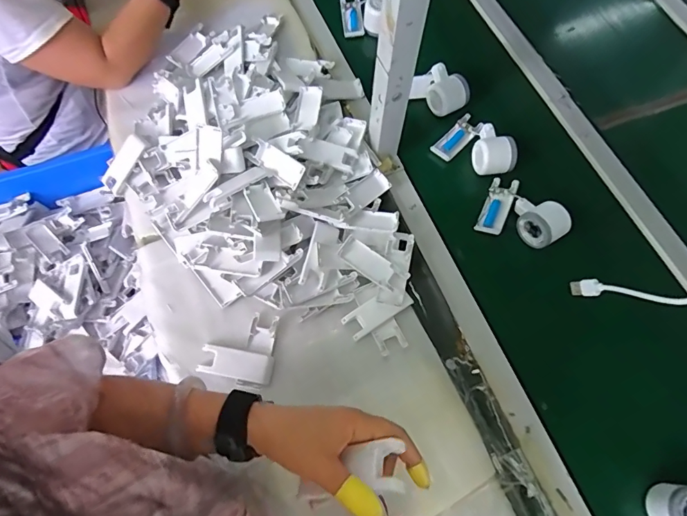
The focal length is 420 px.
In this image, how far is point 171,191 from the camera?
65.8 cm

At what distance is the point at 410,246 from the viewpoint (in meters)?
0.640

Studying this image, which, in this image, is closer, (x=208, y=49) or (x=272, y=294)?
(x=272, y=294)

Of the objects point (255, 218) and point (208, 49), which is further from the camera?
point (208, 49)

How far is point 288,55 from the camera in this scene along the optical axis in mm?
809

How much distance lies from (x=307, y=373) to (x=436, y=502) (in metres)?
0.227

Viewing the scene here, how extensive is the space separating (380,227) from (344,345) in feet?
0.609

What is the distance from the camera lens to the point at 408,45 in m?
0.535

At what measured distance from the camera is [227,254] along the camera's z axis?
61.2 cm

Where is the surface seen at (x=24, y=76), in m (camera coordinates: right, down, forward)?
(-0.587, -0.333, 0.757)

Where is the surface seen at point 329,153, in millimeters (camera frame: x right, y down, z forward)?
(-23, -165, 672)

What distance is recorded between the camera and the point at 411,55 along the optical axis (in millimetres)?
550

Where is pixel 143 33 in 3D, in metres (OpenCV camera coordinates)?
(-0.364, -0.408, 0.758)

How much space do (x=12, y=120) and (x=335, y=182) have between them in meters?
0.666

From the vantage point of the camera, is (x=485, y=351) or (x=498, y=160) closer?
(x=485, y=351)

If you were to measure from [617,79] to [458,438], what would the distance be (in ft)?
5.344

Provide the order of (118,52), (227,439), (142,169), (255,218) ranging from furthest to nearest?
1. (118,52)
2. (142,169)
3. (255,218)
4. (227,439)

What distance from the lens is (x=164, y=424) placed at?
1.177ft

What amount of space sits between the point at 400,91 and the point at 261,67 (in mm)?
308

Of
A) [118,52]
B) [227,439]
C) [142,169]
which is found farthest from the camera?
[118,52]

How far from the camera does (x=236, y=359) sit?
59.1 cm

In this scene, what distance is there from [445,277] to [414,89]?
351mm

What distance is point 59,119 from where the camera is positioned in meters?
0.851
